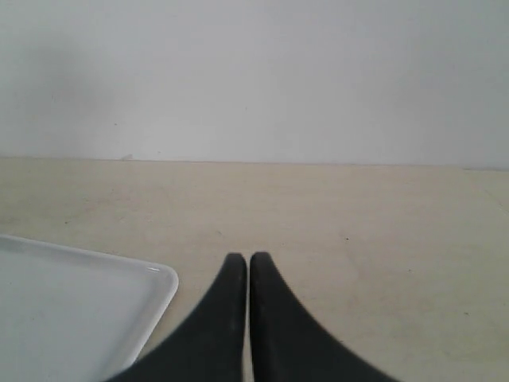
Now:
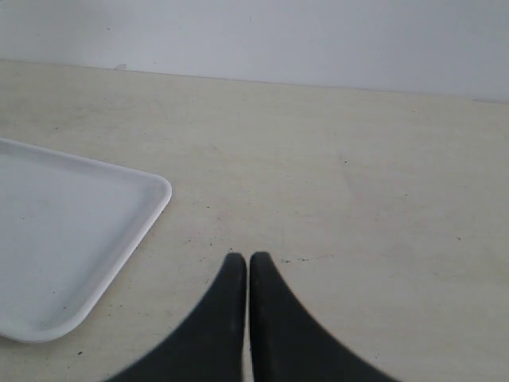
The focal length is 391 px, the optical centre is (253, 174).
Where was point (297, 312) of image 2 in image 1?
on the gripper
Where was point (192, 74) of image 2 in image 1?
[193, 160]
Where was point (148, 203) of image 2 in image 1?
[155, 295]
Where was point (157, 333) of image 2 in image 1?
out of view
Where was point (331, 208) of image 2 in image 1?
[336, 289]
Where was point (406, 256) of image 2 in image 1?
[415, 337]
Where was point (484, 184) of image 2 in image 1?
[484, 254]
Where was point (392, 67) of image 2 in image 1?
[381, 143]
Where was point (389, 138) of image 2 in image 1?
[386, 212]
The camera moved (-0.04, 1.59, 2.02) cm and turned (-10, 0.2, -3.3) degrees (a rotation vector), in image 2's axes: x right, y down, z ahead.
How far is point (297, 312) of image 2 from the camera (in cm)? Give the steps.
Same point in image 1: it moves with the camera, so can't triangulate
Estimated depth ≈ 8.2 cm
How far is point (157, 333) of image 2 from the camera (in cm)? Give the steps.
Same point in image 1: out of view, so can't triangulate
Estimated depth ≈ 28.3 cm
